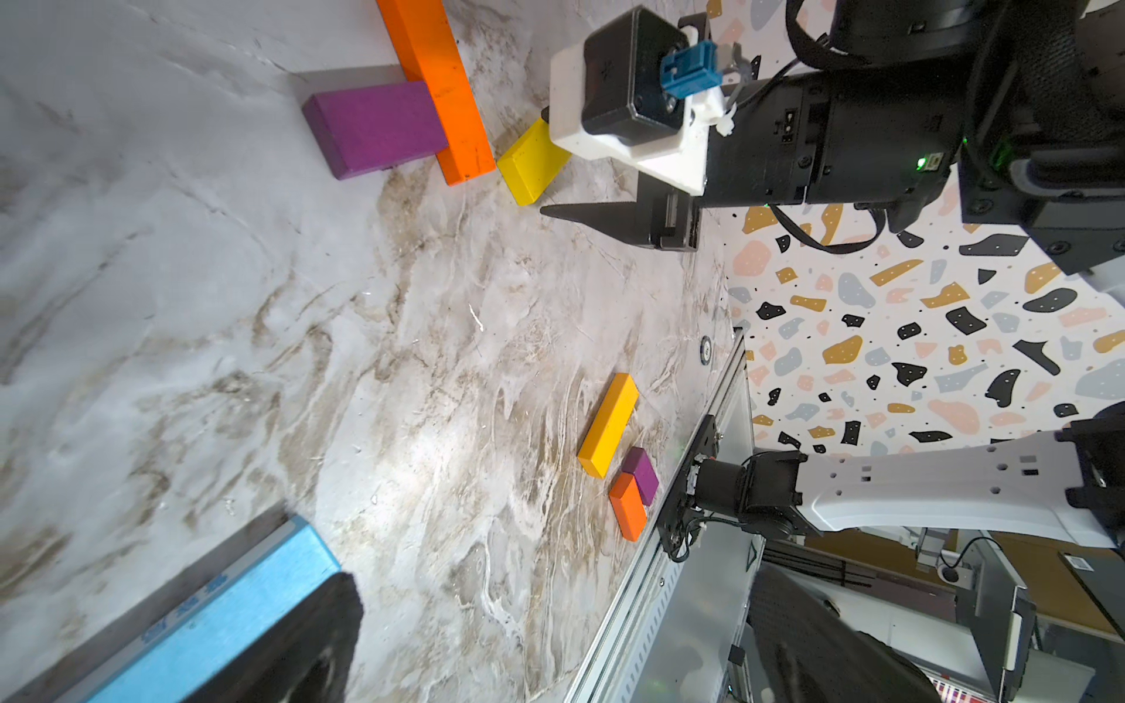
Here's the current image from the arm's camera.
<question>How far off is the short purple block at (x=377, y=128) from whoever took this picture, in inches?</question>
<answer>7.0 in.</answer>
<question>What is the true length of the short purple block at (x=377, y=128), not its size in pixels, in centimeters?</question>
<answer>5.9 cm.</answer>
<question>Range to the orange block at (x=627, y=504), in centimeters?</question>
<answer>37.8 cm.</answer>
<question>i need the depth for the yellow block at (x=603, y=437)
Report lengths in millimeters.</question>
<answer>338 mm.</answer>
